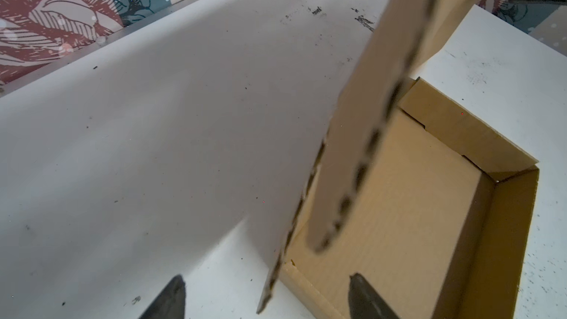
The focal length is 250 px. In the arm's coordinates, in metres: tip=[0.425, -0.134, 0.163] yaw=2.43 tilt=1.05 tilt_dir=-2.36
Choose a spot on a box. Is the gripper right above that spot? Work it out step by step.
Box: at (434, 237)
Spot straight below the gripper: (242, 301)
Offset right in the picture ~ 0.209 m
Offset up in the picture ~ 0.058 m
Picture right, in the arm's axes = (cos(yaw), sin(yaw)) = (cos(2.43), sin(2.43)) = (-0.757, 0.653)
Picture up, in the arm's axes = (-sin(yaw), cos(yaw)) = (-0.653, -0.757)
Move = offset right * picture right + offset up * picture up = 0.209 * (-0.757, 0.653) + 0.058 * (-0.653, -0.757) = (-0.196, 0.093) m
Goal = tip + move = (0.425, -0.134) + (-0.196, 0.093) = (0.229, -0.041) m
Distance to move = sqrt((-0.196)**2 + 0.093**2) = 0.217 m
Lined up (within 0.02 m)? 0.217 >= 0.02, so no
